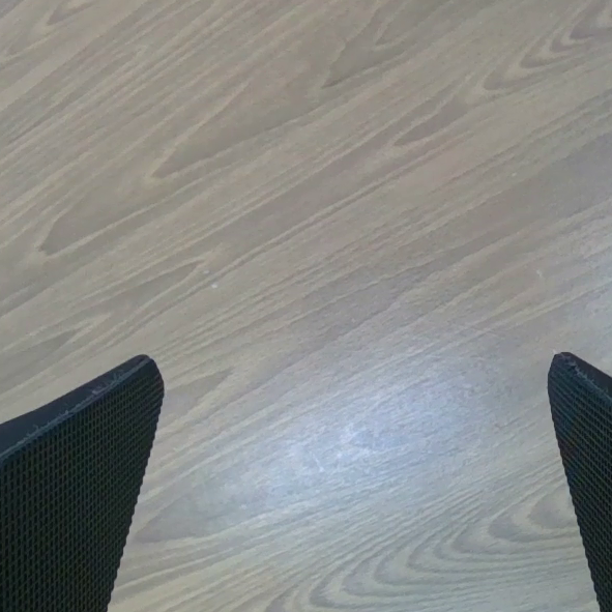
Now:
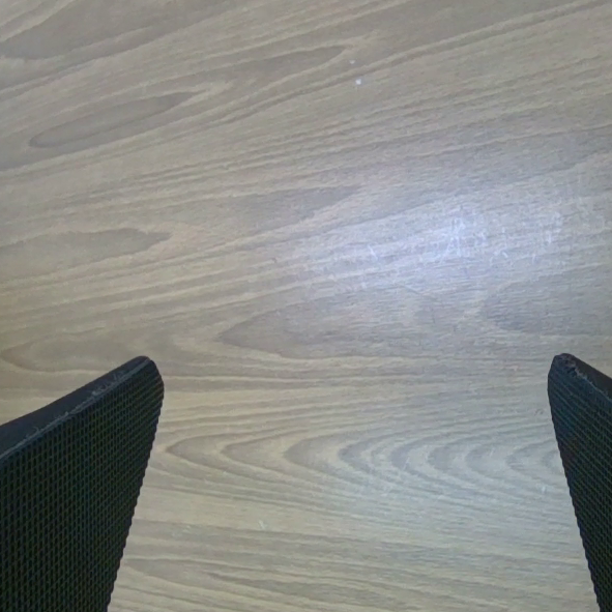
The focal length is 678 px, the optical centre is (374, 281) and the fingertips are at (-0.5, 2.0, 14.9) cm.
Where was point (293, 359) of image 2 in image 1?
[206, 537]
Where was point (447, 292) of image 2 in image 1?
[324, 433]
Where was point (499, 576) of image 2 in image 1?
out of view
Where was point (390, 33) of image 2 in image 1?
[232, 244]
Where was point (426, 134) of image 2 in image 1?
[275, 312]
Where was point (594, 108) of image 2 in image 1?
[393, 260]
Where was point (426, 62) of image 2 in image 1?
[263, 258]
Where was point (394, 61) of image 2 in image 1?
[238, 263]
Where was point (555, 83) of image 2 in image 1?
[361, 249]
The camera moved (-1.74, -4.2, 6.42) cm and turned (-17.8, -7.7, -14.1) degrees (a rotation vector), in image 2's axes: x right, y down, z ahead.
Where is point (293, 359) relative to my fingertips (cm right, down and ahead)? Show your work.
Match in image 1: (206, 537)
Lens distortion: small
Corrected for the turn = (206, 537) rotated by (17.8, 7.7, 14.1) degrees = (279, 280)
Shift in y = 280 - 359 = -79 px
Pixels from centre = 280 - 281 = -1 px
Depth = (focal length × move down - pixels from centre × move ahead) / shift = (678 × (-4.2) - (-1) × 6.42) / (-79) = (-2847.6 - (-6.42)) / (-79) = -2841.18 / (-79) = 36.0 cm
Right of the camera = (x - centre x) × depth / focal length = (293 - 374) × 36.0 / 678 = -4.3 cm
Down from the camera = (y - centre y) × depth / focal length = (359 - 281) × 36.0 / 678 = 4.1 cm
From the fingertips = (right, down, depth) - fingertips = (-4.3, 4.1, 36.0) - (-0.5, 2.0, 14.9) = (-3.8, 2.1, 21.1) cm
Between the fingers? no
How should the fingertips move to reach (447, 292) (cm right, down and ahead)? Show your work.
Match in image 1: (324, 433)
Lens distortion: small
Corrected for the turn = (324, 433) rotated by (17.8, 7.7, 14.1) degrees = (406, 216)
Shift in y = 216 - 292 = -76 px
Pixels from centre = 216 - 281 = -65 px
Depth = (focal length × move down - pixels from centre × move ahead) / shift = (678 × (-4.2) - (-65) × 6.42) / (-76) = (-2847.6 - (-417.3)) / (-76) = -2430.3 / (-76) = 32.0 cm
Right of the camera = (x - centre x) × depth / focal length = (447 - 374) × 32.0 / 678 = 3.4 cm
Down from the camera = (y - centre y) × depth / focal length = (292 - 281) × 32.0 / 678 = 0.5 cm
From the fingertips = (right, down, depth) - fingertips = (3.4, 0.5, 32.0) - (-0.5, 2.0, 14.9) = (3.9, -1.5, 17.1) cm
Between the fingers? no
